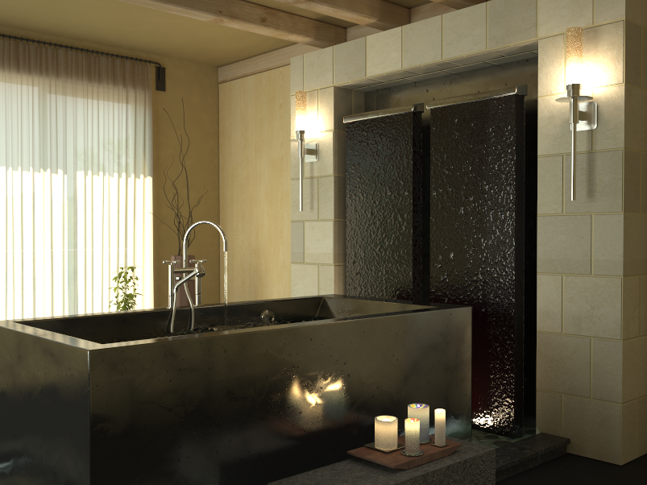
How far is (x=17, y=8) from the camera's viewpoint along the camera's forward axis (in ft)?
15.8

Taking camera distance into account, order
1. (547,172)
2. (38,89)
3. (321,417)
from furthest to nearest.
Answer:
(38,89) > (547,172) > (321,417)

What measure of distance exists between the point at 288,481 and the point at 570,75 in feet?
7.63

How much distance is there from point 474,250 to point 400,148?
845 millimetres

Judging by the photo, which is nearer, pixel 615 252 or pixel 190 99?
pixel 615 252

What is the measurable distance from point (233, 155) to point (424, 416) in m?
3.85

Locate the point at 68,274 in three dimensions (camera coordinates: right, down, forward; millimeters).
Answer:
(-1986, 248, 5528)

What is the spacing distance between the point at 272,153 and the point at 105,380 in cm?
378

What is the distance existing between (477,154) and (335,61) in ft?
4.46

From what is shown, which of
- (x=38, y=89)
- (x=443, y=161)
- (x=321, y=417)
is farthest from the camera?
(x=38, y=89)

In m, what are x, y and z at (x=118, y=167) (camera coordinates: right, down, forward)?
(-1.66, -0.61, 5.80)

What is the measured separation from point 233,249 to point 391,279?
2.19 meters

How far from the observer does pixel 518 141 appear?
3.93 meters

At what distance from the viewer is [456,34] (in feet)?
13.7

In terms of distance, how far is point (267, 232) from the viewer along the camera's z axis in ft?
19.7

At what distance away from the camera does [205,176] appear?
6421 mm

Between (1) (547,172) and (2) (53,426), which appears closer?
(2) (53,426)

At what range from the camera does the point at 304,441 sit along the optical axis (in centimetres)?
299

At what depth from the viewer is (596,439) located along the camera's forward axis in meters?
3.56

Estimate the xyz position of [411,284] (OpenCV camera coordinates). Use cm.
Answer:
(55, 26, 446)

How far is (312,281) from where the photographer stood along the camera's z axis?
16.8 feet

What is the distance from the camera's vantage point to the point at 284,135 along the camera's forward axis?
5.83 m

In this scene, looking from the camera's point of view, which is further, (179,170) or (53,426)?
(179,170)
